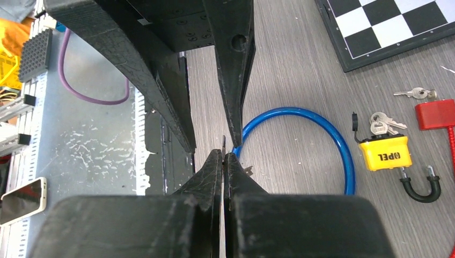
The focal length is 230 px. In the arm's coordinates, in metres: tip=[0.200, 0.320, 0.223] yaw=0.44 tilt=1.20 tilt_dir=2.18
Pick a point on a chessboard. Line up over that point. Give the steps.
Chessboard: at (376, 28)
Spot straight below the gripper: (282, 178)
Error right in the picture ≈ 0.142 m
Error up in the picture ≈ 0.192 m
Picture right, in the arm's axes = (cos(yaw), sin(yaw)) = (cos(0.44), sin(0.44)) = (0.905, 0.426)
Picture up, in the arm's axes = (-sin(yaw), cos(yaw)) = (-0.426, 0.905)
Move = error right * picture right + error up * picture up = 0.142 * (0.905, 0.426) + 0.192 * (-0.426, 0.905) = (0.047, 0.234) m
Target = tip + move = (0.200, 0.320) + (0.047, 0.234) = (0.247, 0.554) m
Length of the move = sqrt(0.047^2 + 0.234^2) = 0.239 m
Lined up to begin with (within 0.02 m)? 0.239 >= 0.02, so no
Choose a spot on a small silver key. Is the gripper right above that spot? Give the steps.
Small silver key: at (380, 127)
Spot straight below the gripper: (282, 178)
Error right in the picture ≈ 0.126 m
Error up in the picture ≈ 0.057 m
Picture right, in the arm's axes = (cos(yaw), sin(yaw)) = (cos(0.44), sin(0.44)) = (0.905, 0.426)
Picture up, in the arm's axes = (-sin(yaw), cos(yaw)) = (-0.426, 0.905)
Move = error right * picture right + error up * picture up = 0.126 * (0.905, 0.426) + 0.057 * (-0.426, 0.905) = (0.090, 0.105) m
Target = tip + move = (0.200, 0.320) + (0.090, 0.105) = (0.290, 0.425) m
Length of the move = sqrt(0.090^2 + 0.105^2) = 0.138 m
Lined up (within 0.02 m)? 0.138 >= 0.02, so no
